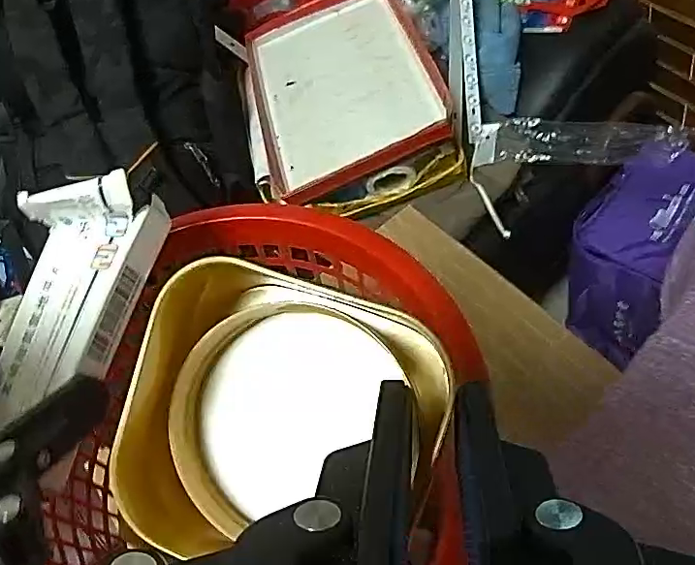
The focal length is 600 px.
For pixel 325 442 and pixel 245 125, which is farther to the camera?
pixel 245 125

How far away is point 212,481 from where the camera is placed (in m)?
0.127

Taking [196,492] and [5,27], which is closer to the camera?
[196,492]

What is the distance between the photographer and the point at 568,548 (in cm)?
6.8

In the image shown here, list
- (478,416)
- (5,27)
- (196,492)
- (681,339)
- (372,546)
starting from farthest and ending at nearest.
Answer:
(5,27), (681,339), (196,492), (478,416), (372,546)

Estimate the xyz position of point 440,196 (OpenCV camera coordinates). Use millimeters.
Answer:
(108, -101, 685)

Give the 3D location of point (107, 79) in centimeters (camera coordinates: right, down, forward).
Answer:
(-28.8, -23.0, 63.1)

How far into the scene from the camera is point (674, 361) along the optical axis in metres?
0.209

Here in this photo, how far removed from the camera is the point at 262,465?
0.124 metres

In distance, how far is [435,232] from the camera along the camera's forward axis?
45.6cm

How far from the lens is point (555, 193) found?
2.544 feet

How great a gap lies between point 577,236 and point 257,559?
87.8 centimetres

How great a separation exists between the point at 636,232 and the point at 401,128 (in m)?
0.443

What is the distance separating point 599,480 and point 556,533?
0.449 ft

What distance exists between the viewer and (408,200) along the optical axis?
2.229 ft

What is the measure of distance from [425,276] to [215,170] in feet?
1.808

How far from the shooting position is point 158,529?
0.411 ft

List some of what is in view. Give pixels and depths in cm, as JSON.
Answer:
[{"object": "red basket", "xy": [418, 279], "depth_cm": 21.7}, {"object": "gold container", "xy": [279, 409], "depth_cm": 12.6}, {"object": "medicine box", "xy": [76, 307], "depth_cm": 20.2}]
